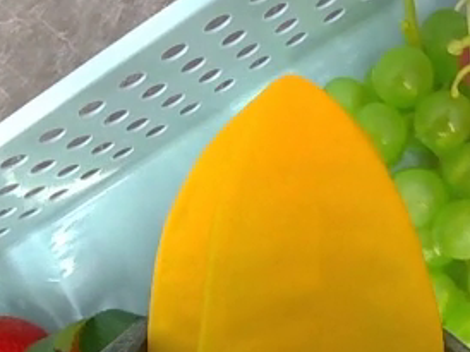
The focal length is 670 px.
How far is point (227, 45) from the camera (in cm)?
20.3
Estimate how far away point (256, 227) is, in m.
0.109
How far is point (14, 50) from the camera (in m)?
0.272
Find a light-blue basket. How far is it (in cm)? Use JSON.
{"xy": [36, 224], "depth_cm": 26.6}
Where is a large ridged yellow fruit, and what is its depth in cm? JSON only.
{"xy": [295, 332], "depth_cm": 11.0}
